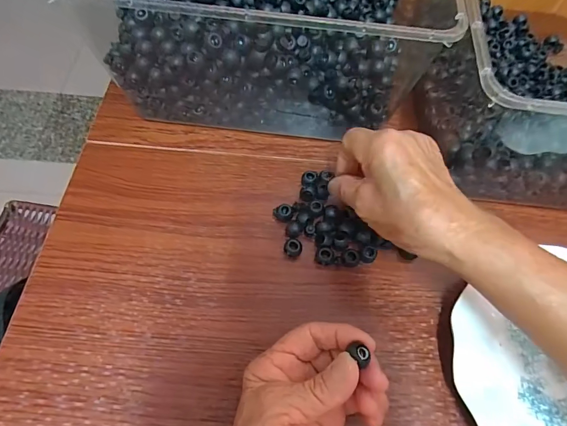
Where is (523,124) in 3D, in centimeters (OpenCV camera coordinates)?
(23.4, -8.6, 34.9)

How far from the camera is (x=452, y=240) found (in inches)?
8.27

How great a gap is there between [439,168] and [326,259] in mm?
120

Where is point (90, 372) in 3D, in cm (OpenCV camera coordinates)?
(-14.4, 11.9, 26.6)

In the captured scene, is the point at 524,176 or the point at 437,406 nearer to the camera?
the point at 437,406

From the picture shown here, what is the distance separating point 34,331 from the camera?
0.276 meters

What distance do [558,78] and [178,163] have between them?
1.471 ft

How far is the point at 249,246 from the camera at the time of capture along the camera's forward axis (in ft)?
1.046

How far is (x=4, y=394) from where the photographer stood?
0.841ft

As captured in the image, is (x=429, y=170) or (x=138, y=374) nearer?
(x=429, y=170)

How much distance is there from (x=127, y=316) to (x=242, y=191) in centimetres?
14.6

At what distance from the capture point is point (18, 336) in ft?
0.898

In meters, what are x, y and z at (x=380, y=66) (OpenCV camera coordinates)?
(0.091, -0.138, 0.335)

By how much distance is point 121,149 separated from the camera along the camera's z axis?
1.175 feet

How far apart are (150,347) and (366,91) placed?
287mm

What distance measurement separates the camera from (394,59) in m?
0.344

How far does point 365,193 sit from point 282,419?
14.8 cm

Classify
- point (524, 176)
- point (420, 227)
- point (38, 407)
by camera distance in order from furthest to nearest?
1. point (524, 176)
2. point (38, 407)
3. point (420, 227)

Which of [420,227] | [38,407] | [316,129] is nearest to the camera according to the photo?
[420,227]

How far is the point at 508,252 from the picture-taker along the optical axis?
0.201m

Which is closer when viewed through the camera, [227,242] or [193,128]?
[227,242]

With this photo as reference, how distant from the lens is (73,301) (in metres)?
0.289

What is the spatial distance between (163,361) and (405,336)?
0.633 feet
